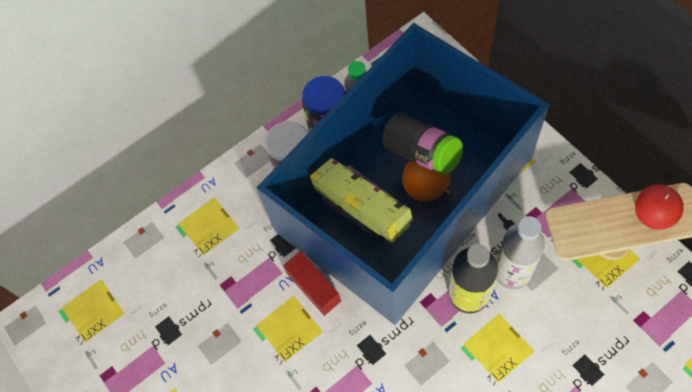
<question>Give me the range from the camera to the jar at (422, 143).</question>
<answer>113.5 centimetres</answer>
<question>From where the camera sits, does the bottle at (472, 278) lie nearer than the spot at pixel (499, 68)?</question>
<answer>Yes</answer>
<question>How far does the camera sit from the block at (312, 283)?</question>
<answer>115.9 centimetres</answer>
